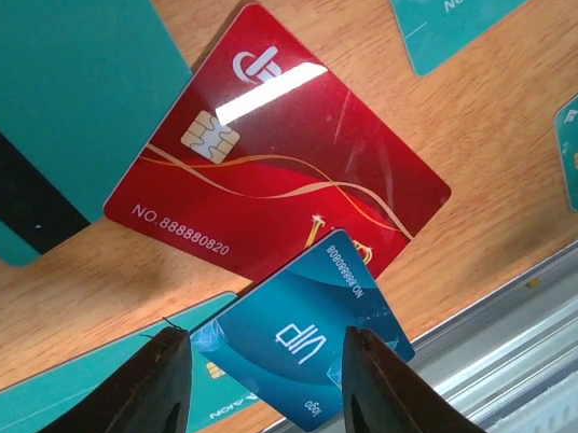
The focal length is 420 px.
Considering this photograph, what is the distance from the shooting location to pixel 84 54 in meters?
0.07

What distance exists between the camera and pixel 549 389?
9.56 inches

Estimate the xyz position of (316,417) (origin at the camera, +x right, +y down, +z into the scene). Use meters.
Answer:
(0.010, 0.078, 0.167)

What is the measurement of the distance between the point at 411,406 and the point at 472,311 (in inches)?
6.28

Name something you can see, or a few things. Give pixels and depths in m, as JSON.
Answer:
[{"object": "red card", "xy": [267, 151], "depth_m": 0.096}, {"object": "blue card", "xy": [300, 344], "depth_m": 0.138}]

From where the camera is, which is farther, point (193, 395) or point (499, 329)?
point (499, 329)

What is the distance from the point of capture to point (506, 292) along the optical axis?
0.21 metres

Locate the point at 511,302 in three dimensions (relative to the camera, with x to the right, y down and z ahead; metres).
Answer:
(0.105, 0.040, 0.206)

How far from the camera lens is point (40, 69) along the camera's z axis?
0.07m

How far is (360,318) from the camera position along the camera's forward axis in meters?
0.14

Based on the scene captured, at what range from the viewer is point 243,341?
0.414ft

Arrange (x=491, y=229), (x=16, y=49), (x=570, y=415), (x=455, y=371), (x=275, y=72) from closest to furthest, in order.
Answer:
(x=16, y=49) < (x=275, y=72) < (x=491, y=229) < (x=455, y=371) < (x=570, y=415)

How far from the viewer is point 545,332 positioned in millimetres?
207

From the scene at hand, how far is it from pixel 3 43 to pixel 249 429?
142 mm

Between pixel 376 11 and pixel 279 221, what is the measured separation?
0.175ft

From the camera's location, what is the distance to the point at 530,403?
24.2cm

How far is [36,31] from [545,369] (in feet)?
0.86

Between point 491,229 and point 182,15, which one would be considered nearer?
point 182,15
